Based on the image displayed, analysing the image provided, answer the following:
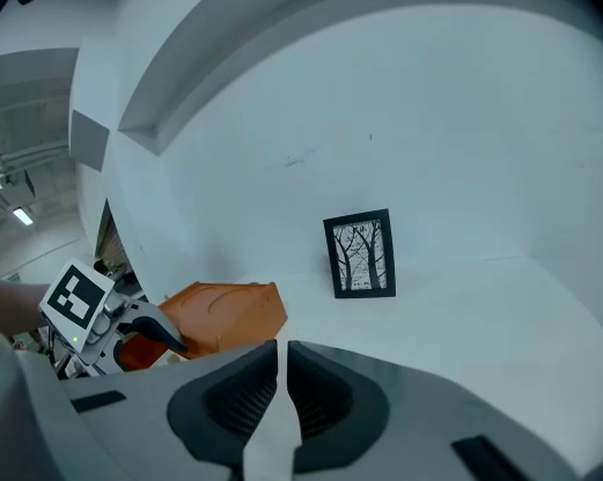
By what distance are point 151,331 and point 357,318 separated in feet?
1.096

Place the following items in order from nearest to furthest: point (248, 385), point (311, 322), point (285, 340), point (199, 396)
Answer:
point (199, 396) < point (248, 385) < point (285, 340) < point (311, 322)

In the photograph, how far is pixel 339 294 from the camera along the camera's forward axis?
328 millimetres

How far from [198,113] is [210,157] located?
6.72 inches

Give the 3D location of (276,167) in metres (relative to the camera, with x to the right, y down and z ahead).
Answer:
(-0.062, -0.189, 0.430)

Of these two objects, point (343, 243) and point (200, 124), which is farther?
point (200, 124)

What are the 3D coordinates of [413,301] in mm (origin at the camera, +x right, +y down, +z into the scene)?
(193, 100, 268)

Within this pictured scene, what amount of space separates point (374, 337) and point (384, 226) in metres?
0.173

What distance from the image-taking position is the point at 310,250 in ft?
1.519

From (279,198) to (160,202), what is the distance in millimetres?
563

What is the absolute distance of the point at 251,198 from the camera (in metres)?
0.488

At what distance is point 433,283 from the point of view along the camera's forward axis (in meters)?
0.292

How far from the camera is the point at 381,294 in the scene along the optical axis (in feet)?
0.979

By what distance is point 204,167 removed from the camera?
0.524 meters

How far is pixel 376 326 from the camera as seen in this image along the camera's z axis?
24.2 cm

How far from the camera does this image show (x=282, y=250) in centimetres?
50.0

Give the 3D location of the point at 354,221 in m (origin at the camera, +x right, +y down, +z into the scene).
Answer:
(0.092, -0.033, 0.300)

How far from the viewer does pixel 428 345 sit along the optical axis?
181mm

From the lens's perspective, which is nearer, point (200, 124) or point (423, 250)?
point (423, 250)

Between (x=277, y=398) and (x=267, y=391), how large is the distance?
13.6cm

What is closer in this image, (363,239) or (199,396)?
(199,396)

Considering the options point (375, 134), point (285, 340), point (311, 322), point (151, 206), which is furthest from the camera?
point (151, 206)

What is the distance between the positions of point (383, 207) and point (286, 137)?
27.7 centimetres
